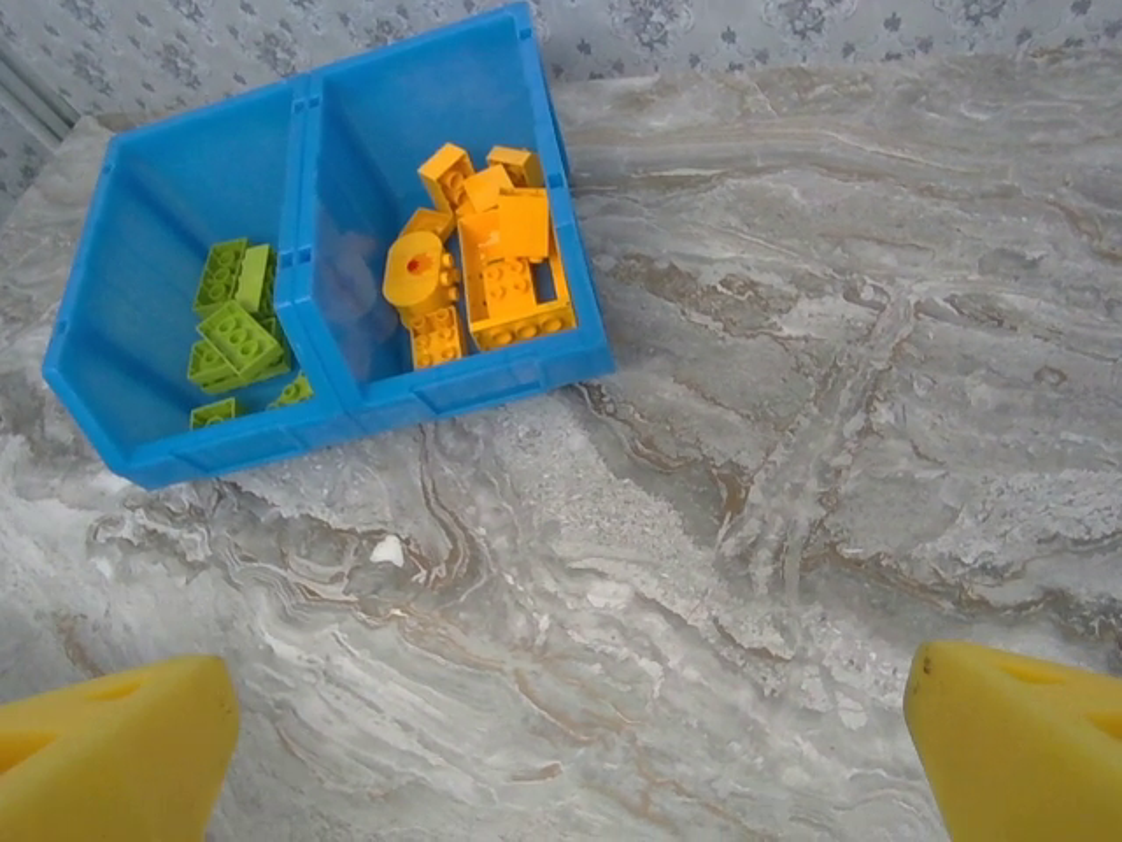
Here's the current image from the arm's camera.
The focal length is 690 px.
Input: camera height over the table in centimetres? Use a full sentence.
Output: The lens's height over the table is 35.5 centimetres.
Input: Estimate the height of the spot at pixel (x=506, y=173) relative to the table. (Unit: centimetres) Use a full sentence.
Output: The spot at pixel (x=506, y=173) is 3.6 centimetres above the table.
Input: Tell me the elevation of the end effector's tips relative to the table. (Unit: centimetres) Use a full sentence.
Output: The tool tip's height over the table is 25.9 centimetres.
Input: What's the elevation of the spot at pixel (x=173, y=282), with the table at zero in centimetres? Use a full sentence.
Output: The spot at pixel (x=173, y=282) is 4.6 centimetres above the table.
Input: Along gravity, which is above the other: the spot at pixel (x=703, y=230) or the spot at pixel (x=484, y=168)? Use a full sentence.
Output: The one that's higher is the spot at pixel (x=484, y=168).
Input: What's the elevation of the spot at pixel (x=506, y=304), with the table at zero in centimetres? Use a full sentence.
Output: Measured up from the table, the spot at pixel (x=506, y=304) is at 2.5 centimetres.
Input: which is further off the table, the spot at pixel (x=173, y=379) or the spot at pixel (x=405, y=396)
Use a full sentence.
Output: The one that's higher is the spot at pixel (x=405, y=396).
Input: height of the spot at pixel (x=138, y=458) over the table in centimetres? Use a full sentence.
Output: Relative to the table, the height of the spot at pixel (x=138, y=458) is 5.4 centimetres.
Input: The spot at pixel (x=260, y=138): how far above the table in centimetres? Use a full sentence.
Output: Relative to the table, the height of the spot at pixel (x=260, y=138) is 8.7 centimetres.
